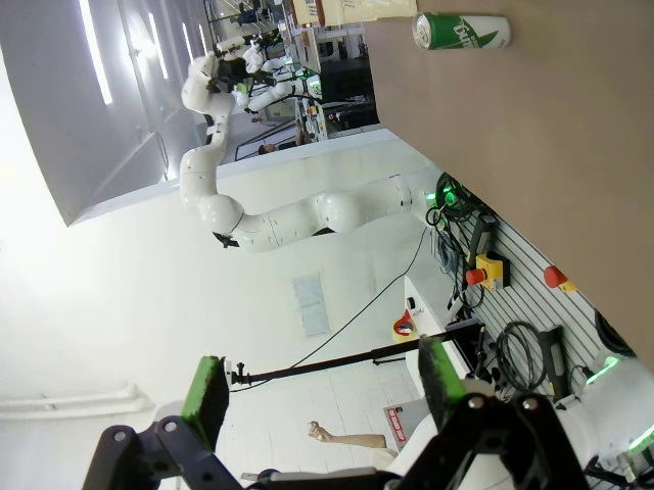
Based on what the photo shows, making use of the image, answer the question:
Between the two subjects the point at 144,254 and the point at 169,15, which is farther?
the point at 169,15

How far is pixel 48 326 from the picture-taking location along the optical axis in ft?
7.673

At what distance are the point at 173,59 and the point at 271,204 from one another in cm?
525.9

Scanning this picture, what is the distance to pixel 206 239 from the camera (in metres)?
2.208

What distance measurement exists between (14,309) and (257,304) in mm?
2094

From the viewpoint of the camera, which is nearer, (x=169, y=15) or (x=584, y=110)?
(x=584, y=110)

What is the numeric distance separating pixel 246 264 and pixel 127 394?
182.2 centimetres

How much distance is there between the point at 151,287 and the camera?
2315 mm

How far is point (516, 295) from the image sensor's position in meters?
0.830

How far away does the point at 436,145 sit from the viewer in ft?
2.515

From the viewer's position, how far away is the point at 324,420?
2.887 meters

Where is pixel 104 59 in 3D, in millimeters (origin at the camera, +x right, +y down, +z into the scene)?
(-2293, -1985, 2926)

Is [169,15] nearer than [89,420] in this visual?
No

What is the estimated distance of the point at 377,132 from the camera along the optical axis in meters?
2.216

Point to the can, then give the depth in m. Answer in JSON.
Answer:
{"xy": [462, 30], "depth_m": 0.386}

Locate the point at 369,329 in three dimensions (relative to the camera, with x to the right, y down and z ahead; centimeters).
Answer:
(33.0, 60.2, 280.3)

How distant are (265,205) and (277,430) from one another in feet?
6.310

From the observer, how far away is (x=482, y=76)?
1.668ft
